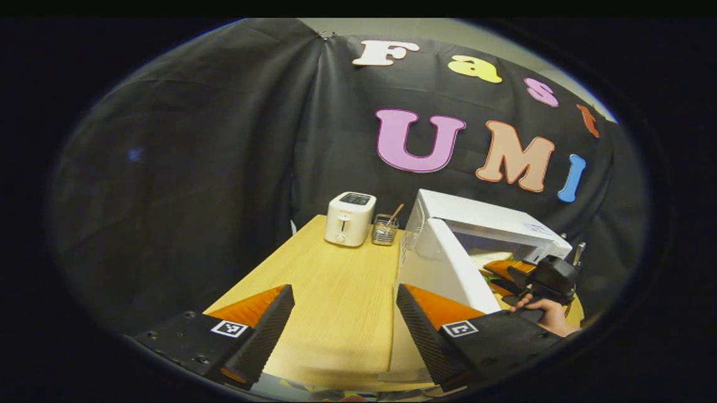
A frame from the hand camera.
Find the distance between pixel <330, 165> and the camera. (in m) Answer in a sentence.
The estimated depth of pixel <330, 165> from the camera is 0.756 m.

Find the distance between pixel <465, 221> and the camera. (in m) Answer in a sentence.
The estimated depth of pixel <465, 221> from the camera is 0.328 m.

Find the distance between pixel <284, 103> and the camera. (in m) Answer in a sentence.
The estimated depth of pixel <284, 103> from the camera is 0.625 m.

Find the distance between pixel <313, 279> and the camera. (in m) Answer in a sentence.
The estimated depth of pixel <313, 279> from the camera is 0.407 m.

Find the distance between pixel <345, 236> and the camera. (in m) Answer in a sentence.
The estimated depth of pixel <345, 236> from the camera is 0.567 m.

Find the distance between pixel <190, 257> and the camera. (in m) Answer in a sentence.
The estimated depth of pixel <190, 257> from the camera is 0.384 m.

